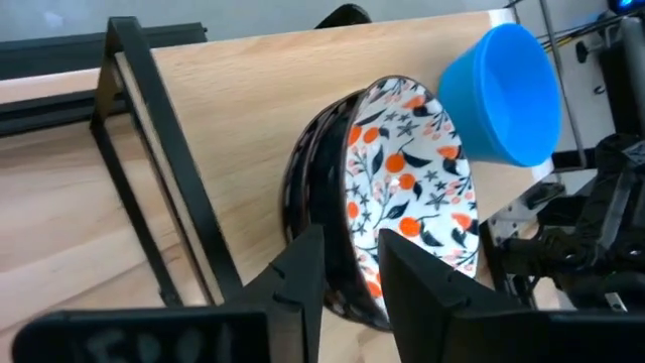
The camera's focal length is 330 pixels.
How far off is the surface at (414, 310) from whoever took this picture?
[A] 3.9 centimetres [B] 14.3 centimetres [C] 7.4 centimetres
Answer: [C] 7.4 centimetres
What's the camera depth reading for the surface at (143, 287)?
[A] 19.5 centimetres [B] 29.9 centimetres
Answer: [B] 29.9 centimetres
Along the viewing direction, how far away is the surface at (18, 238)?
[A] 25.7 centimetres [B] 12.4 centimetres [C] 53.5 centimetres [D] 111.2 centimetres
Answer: [A] 25.7 centimetres
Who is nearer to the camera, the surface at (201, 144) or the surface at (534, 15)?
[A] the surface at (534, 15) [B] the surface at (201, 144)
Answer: [B] the surface at (201, 144)
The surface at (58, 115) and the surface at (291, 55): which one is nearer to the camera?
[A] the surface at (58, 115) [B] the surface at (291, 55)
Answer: [B] the surface at (291, 55)
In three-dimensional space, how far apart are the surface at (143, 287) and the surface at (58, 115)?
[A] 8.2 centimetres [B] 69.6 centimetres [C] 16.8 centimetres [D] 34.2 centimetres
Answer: [C] 16.8 centimetres
